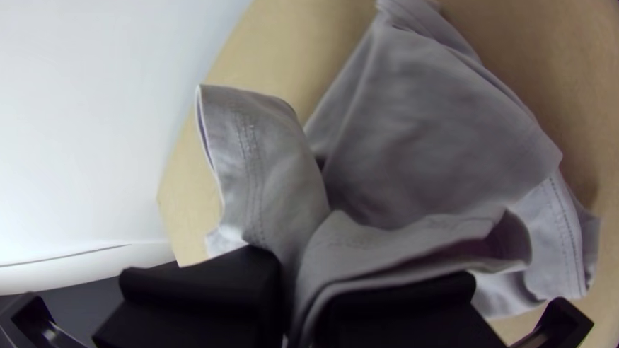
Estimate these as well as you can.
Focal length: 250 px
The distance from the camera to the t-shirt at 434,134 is 130 millimetres.
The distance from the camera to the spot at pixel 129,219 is 528 millimetres.
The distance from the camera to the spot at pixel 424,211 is 136 millimetres.
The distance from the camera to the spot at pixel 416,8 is 118 millimetres.
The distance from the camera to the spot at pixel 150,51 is 227 millimetres.
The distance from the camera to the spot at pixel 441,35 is 117 millimetres.
